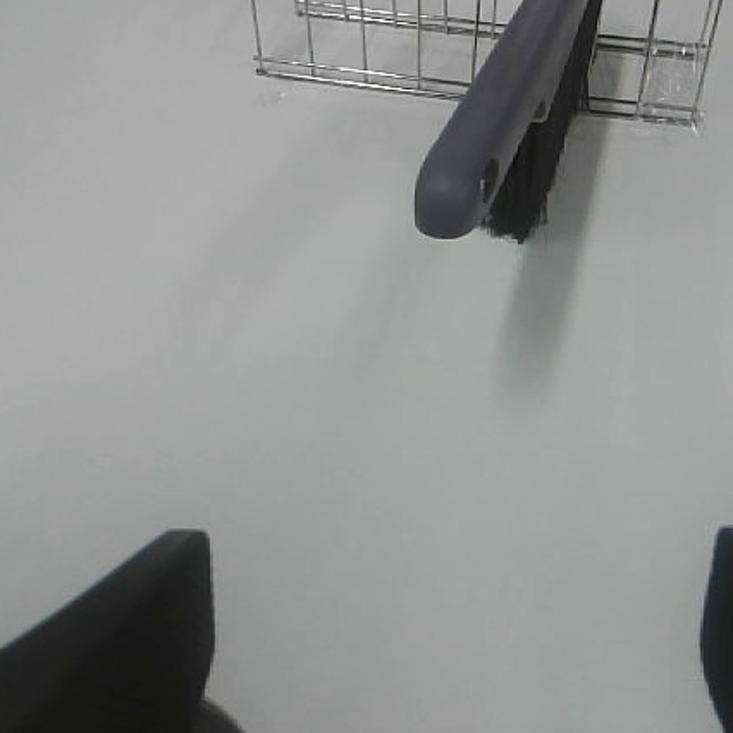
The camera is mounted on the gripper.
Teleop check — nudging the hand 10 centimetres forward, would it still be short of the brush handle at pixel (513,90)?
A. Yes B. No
A.
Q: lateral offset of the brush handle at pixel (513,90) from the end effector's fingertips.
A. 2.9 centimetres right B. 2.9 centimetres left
A.
